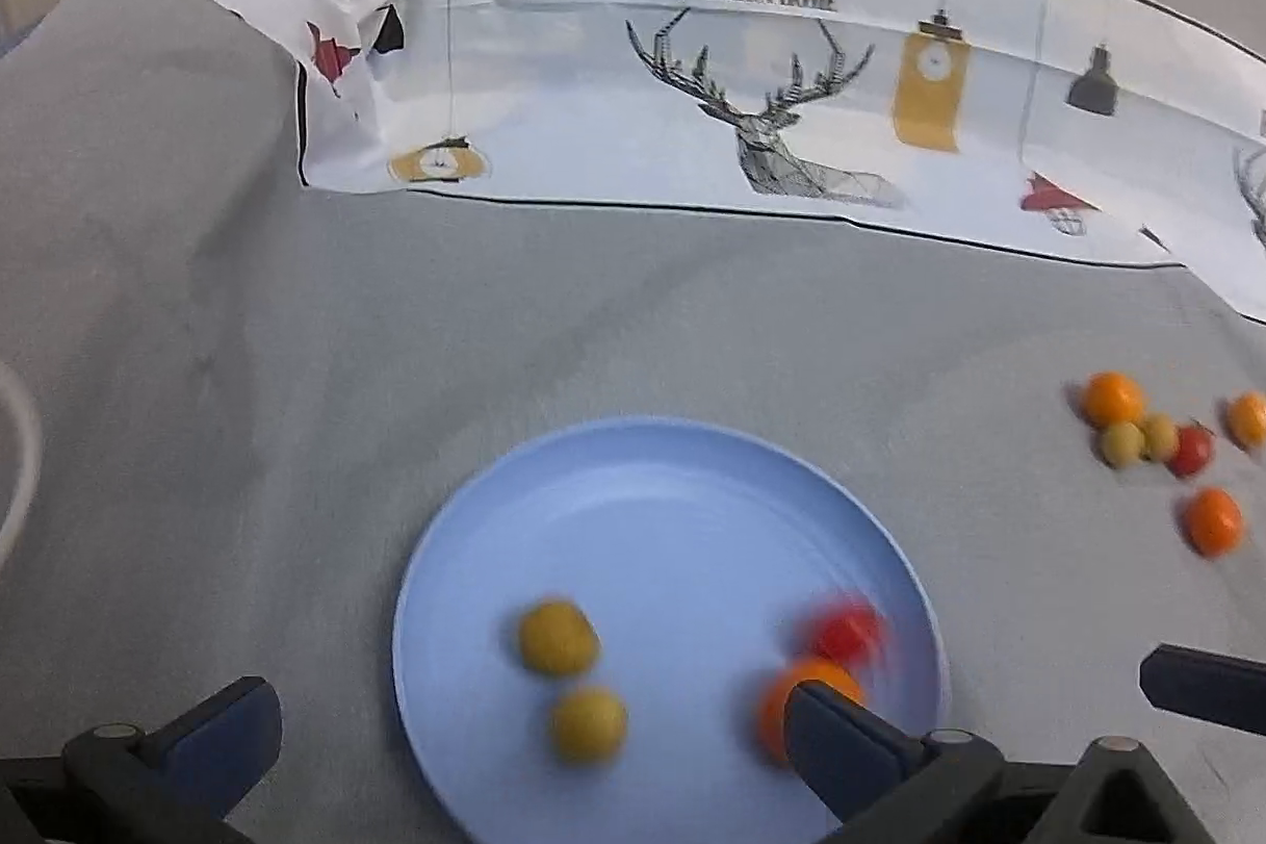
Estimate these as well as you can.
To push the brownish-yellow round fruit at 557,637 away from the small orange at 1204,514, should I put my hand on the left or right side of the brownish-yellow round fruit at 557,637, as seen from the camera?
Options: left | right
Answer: right
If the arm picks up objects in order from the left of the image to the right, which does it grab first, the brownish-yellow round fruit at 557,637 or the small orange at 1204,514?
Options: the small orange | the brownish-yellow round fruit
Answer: the brownish-yellow round fruit
